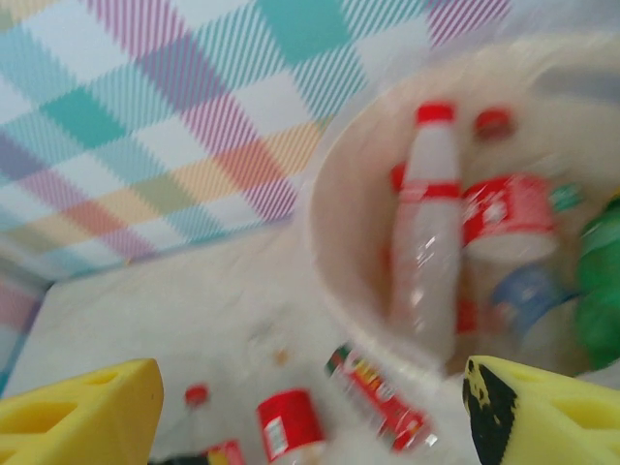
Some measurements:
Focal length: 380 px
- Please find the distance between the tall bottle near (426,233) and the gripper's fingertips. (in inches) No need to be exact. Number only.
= 9
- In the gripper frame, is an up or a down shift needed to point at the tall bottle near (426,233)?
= down
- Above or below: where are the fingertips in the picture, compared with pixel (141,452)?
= above
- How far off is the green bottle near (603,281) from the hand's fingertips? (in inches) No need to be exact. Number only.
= 9
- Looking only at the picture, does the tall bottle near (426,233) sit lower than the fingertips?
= no
